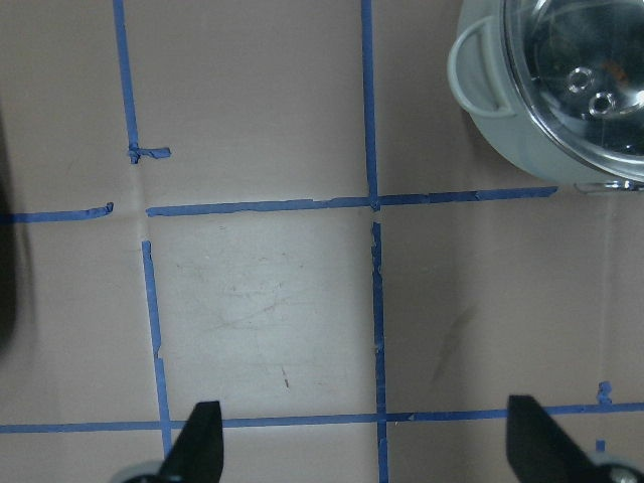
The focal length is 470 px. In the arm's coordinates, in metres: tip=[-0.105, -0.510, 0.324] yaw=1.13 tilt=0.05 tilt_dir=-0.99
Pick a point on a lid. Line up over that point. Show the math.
Lid: pixel (576, 52)
Where the gripper would land: (345, 250)
Offset right in the picture: about 0.197 m
Offset up in the picture: about 0.179 m
Picture right, in the arm's axes = (cos(yaw), sin(yaw)) = (cos(1.13), sin(1.13)) = (0.427, 0.904)
Picture up, in the arm's axes = (-sin(yaw), cos(yaw)) = (-0.904, 0.427)
Move = offset right * picture right + offset up * picture up = 0.197 * (0.427, 0.904) + 0.179 * (-0.904, 0.427) = (-0.078, 0.255) m
Goal = tip + move = (-0.105, -0.510) + (-0.078, 0.255) = (-0.183, -0.255) m
Distance to move = sqrt((-0.078)^2 + 0.255^2) = 0.267 m
Lined up already (within 0.02 m)? 0.267 >= 0.02, so no
